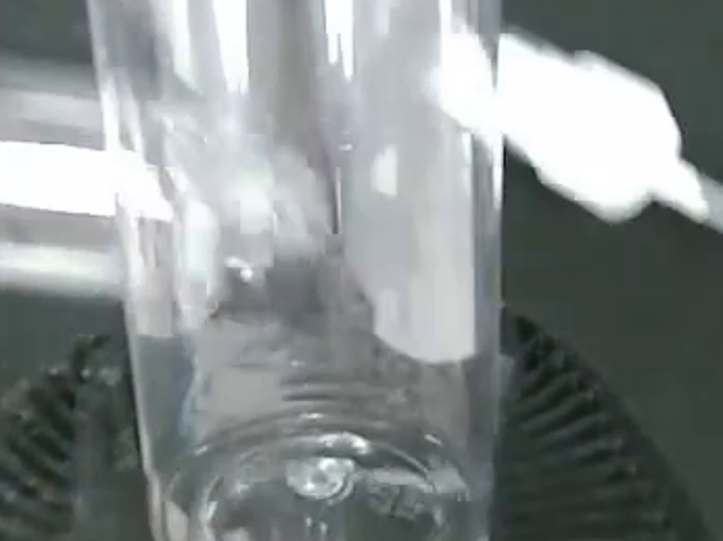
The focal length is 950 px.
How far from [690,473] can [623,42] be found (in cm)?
11.3

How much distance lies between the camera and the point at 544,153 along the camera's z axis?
194 mm

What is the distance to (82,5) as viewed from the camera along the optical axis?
0.172 metres

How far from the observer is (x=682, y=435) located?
24.1cm

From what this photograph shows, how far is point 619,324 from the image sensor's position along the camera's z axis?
22.3 centimetres

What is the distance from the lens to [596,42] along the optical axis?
19.0 centimetres

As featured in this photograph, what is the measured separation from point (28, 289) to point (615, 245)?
12.7cm

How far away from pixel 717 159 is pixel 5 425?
0.518 ft

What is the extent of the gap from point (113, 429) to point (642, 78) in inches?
5.20

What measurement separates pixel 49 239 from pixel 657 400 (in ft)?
0.476

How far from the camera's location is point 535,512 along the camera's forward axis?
0.098m

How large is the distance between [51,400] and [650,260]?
14.7cm

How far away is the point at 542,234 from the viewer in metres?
0.210

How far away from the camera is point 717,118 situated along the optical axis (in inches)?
7.95

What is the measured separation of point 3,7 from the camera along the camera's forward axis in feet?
0.557

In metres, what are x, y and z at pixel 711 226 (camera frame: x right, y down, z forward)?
(0.075, -0.010, 0.214)

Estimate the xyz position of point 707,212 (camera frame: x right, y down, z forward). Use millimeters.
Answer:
(73, -13, 210)

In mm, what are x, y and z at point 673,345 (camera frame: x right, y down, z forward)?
(71, 17, 228)
